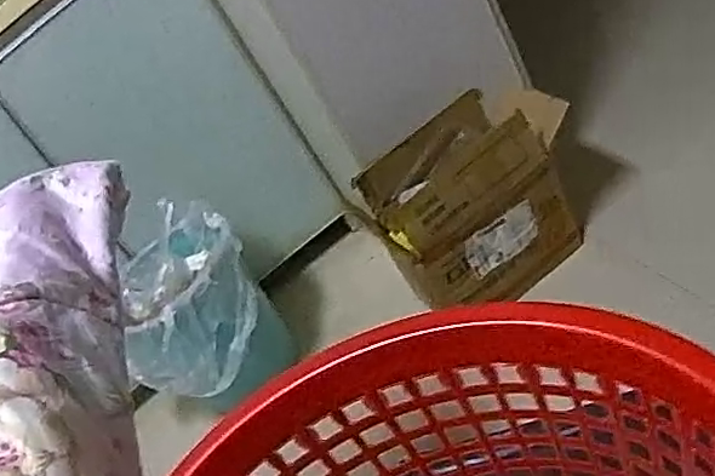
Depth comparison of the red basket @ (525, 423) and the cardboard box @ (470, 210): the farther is the cardboard box.
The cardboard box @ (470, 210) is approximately 11.2 in in width.
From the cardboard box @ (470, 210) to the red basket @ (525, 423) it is 33.9 in.
